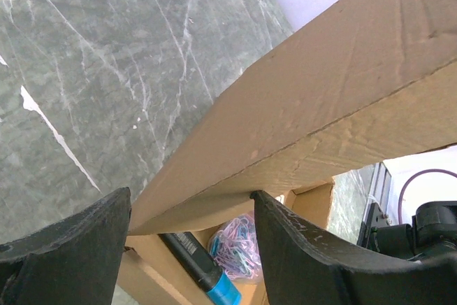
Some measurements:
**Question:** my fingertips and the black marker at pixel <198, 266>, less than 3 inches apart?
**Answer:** No.

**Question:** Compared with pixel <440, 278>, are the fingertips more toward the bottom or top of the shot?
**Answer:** Top.

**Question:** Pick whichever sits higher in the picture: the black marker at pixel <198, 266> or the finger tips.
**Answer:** The finger tips.

